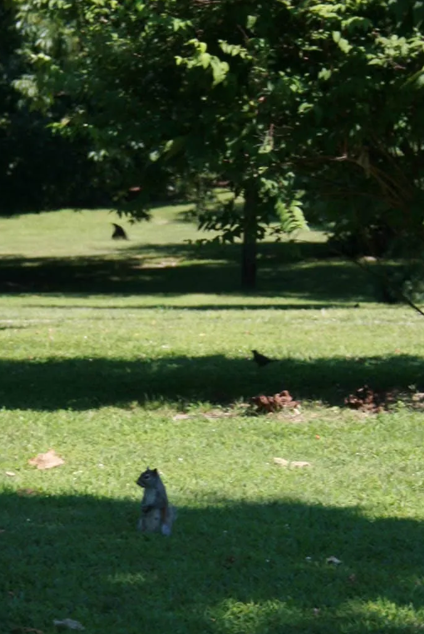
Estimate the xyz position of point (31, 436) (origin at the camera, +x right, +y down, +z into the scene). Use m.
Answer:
(-1.20, 0.79, 9.81)

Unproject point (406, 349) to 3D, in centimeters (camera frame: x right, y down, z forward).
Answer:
(206, 35, 1580)

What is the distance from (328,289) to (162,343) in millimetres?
16950

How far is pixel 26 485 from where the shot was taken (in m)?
8.11

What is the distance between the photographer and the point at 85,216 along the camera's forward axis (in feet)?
173

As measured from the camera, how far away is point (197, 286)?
113ft

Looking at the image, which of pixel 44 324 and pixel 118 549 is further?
pixel 44 324

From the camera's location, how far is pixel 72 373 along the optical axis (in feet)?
44.1

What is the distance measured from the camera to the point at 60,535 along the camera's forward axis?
6743mm

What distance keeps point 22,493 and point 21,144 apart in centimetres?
3067

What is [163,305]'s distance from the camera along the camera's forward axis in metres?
27.0

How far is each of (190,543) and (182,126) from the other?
17.8 ft

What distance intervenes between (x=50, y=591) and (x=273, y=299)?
24.1m

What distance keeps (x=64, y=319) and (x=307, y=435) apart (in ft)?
38.6

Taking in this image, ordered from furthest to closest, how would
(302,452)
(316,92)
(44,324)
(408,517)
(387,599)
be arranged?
(44,324), (316,92), (302,452), (408,517), (387,599)

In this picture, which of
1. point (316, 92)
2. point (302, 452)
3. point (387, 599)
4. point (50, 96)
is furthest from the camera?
point (50, 96)

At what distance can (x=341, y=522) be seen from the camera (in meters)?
7.09

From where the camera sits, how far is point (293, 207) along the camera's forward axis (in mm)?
11072

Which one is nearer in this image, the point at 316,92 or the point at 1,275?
the point at 316,92

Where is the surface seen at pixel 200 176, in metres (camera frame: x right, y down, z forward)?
(-0.10, -1.20, 12.89)

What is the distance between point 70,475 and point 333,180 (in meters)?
4.51

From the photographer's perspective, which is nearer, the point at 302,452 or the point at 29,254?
the point at 302,452

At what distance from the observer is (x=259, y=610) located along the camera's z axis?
5517 millimetres
